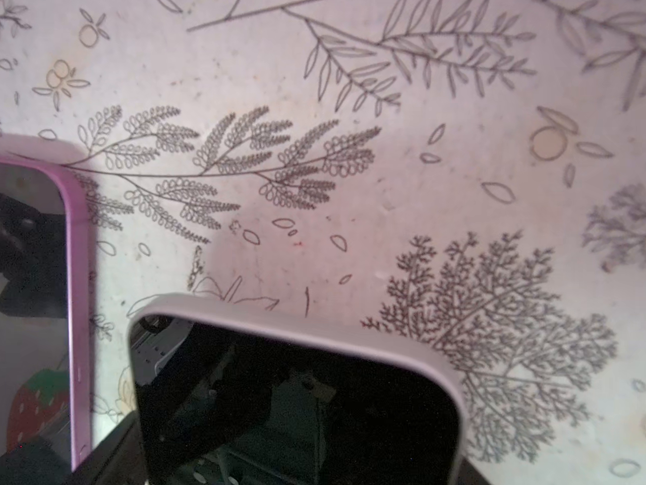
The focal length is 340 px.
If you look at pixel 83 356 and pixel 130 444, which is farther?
pixel 83 356

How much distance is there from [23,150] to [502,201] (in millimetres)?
140

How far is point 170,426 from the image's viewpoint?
0.086m

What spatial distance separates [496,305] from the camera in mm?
95

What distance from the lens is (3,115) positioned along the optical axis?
9.3cm

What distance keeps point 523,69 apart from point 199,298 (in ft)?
0.324

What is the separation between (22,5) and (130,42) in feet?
0.121

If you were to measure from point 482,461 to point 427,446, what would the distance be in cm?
3.4

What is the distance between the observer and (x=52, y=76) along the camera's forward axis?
90 millimetres

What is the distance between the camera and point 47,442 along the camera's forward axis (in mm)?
105

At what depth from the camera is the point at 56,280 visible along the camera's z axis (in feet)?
0.298

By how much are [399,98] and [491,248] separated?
0.138 ft

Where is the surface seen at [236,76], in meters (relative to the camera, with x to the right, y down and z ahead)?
(-0.023, -0.042, 0.088)

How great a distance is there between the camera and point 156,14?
86mm

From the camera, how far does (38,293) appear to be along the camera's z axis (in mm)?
93

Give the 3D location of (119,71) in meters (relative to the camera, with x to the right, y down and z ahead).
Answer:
(-0.059, -0.046, 0.089)

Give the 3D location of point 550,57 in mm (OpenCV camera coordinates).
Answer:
(51, -39, 84)

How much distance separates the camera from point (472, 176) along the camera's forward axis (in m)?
0.090

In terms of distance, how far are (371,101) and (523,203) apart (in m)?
0.043
